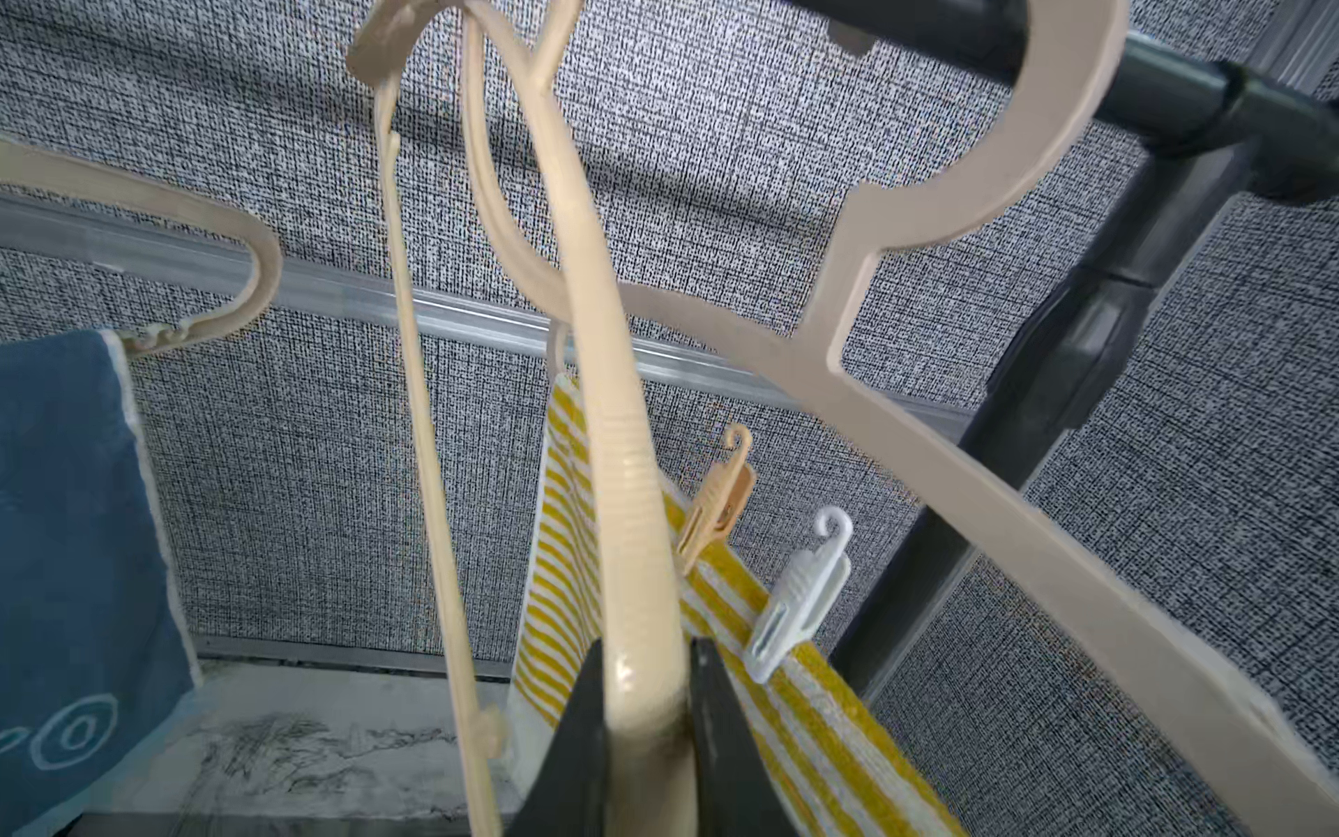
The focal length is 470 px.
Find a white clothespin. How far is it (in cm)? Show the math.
Pixel: (796, 602)
Opposite edges: (776, 582), (828, 612)
Size in pixels = sqrt((828 - 776)^2 + (612 - 582)^2) = 60 px
Real size ≈ 2.1 cm
Distance from the camera = focal length * real size / size in pixels = 470 * 2.1 / 60 = 16.4 cm
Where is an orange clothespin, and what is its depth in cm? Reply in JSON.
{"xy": [715, 508], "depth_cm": 20.8}
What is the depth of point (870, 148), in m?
0.405
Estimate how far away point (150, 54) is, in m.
0.342
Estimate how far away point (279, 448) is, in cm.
50.9
